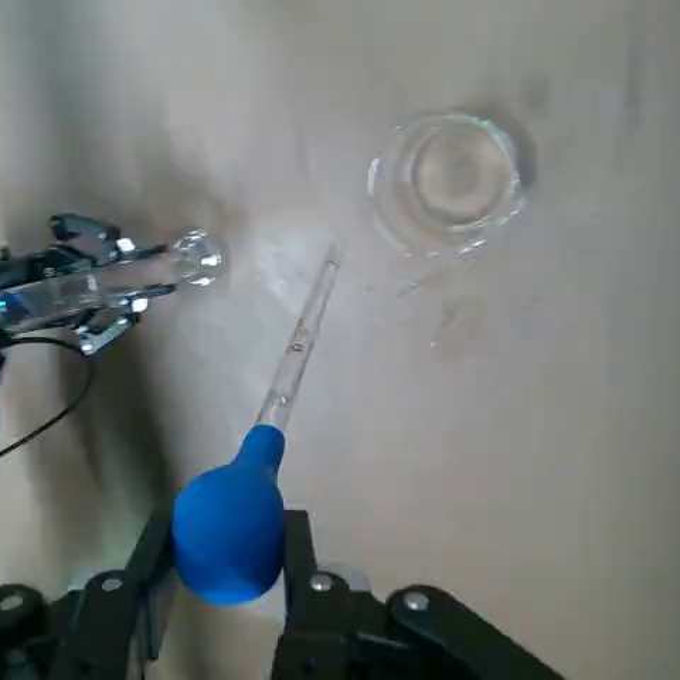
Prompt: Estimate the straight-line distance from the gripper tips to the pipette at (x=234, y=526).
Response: 1.0 inches.

